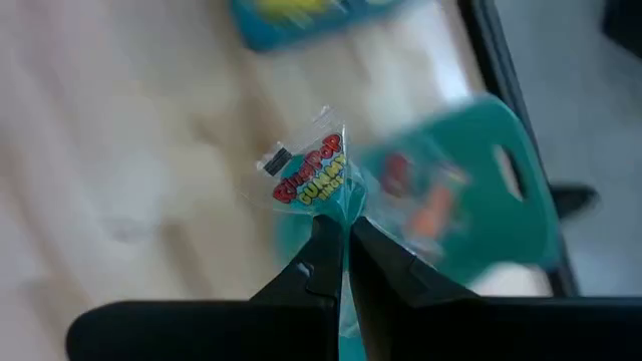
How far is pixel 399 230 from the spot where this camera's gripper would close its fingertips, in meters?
0.19

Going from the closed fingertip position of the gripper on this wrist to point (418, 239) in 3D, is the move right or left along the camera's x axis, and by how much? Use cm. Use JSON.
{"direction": "right", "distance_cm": 7.9}

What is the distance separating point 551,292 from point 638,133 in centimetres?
211.6

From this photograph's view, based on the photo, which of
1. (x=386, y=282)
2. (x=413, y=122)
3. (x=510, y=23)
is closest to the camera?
(x=386, y=282)

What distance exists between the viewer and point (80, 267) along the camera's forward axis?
21.7cm

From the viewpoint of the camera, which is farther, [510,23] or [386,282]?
[510,23]

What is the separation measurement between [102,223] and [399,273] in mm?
226

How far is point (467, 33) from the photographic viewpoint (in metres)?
0.33

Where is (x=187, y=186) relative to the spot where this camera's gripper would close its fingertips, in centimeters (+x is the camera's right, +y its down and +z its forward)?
(-10.8, -1.4, 13.1)

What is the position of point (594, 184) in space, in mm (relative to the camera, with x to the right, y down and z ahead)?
(1415, 25, 1661)

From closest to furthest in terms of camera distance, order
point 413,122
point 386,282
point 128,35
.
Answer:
point 386,282
point 128,35
point 413,122

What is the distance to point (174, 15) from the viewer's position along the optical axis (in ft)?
0.79

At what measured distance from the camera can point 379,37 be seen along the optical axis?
29.7 cm

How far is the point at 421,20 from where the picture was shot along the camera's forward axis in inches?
12.34

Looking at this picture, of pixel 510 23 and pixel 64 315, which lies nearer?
pixel 64 315

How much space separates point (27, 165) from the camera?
8.22 inches

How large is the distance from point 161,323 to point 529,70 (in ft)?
6.19

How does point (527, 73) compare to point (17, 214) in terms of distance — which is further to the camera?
point (527, 73)

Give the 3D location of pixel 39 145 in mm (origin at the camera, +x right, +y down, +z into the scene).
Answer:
(-183, -22, 211)

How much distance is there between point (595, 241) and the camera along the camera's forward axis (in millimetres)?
1651

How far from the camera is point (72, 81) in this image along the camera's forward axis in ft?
0.72

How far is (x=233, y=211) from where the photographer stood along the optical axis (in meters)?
0.25

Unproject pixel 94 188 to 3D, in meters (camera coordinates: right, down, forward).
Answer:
(-0.153, 0.006, 0.221)

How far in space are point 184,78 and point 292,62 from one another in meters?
0.09

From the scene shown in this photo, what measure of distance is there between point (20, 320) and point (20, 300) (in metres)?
0.01

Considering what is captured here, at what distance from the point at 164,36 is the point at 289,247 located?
0.18m

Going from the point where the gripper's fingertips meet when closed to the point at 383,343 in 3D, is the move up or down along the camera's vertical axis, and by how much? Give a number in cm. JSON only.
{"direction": "down", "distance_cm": 1.7}
